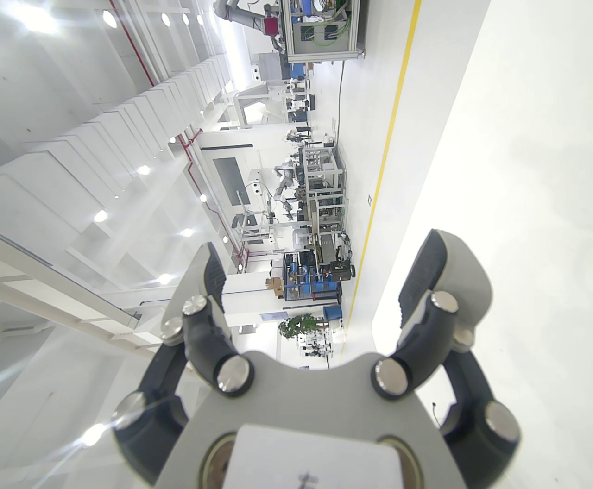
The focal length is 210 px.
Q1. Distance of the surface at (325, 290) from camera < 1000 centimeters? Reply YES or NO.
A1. YES

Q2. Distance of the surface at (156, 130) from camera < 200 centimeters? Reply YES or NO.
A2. NO

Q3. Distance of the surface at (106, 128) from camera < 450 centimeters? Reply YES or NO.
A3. YES

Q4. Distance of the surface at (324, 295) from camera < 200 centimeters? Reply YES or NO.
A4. NO

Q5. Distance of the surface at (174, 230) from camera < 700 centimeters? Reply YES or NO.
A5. YES

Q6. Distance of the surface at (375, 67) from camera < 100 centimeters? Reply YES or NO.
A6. NO

